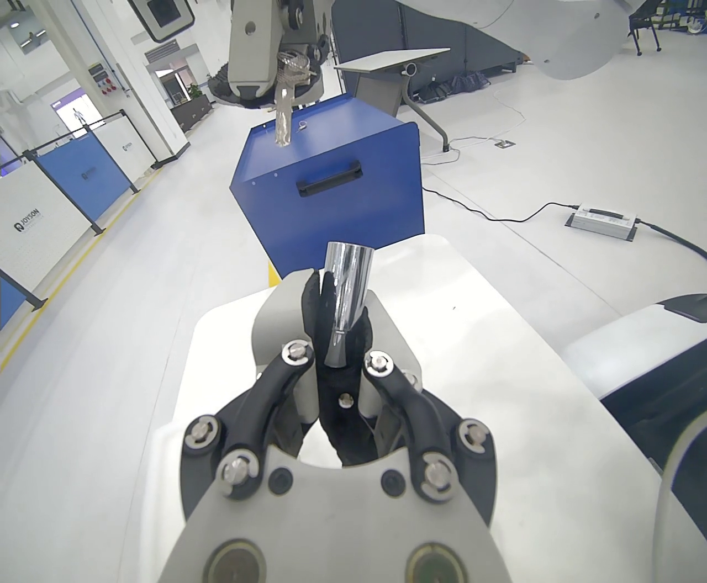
What's nearer the camera in this picture, the spot at pixel (218, 16) or the spot at pixel (96, 227)? -> Pretty sure it's the spot at pixel (96, 227).
Report the depth value at the spot at pixel (489, 241). -> 1.43 meters from the camera.
Estimate the camera's range to the spot at pixel (517, 490). -> The depth is 0.26 meters.
Hey, which is nearer the camera, the spot at pixel (286, 111) or the spot at pixel (137, 141)? -> I'd say the spot at pixel (286, 111).
Work out how far the spot at pixel (443, 391) is from the spot at pixel (489, 241). -> Around 1.34 meters, point to point.
Find the real distance, not the image one, between the spot at pixel (96, 227) and the spot at pixel (517, 490). -> I'd say 4.76 meters.
Give me the depth of the spot at pixel (443, 391). -> It's about 0.36 meters away.
